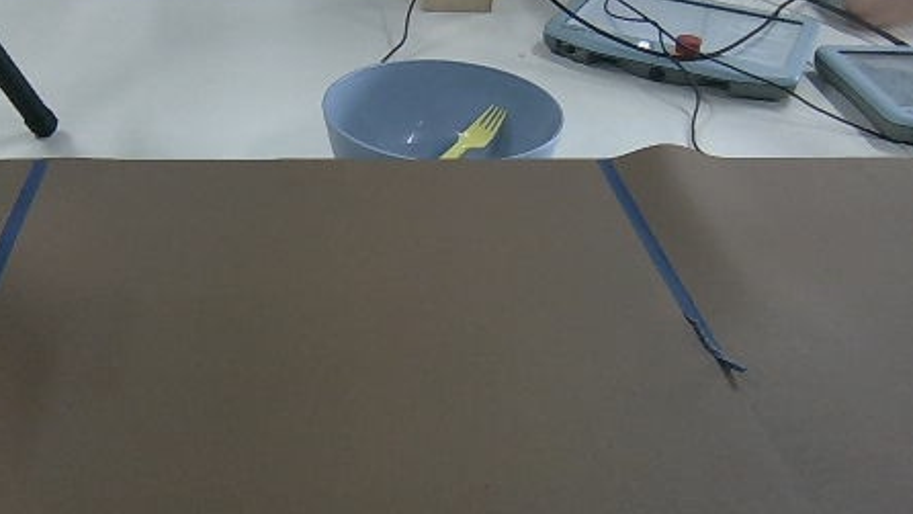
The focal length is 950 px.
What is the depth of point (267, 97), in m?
0.991
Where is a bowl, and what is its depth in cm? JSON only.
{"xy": [404, 111], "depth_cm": 83.6}
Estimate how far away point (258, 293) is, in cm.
54.1
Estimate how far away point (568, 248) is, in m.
0.598
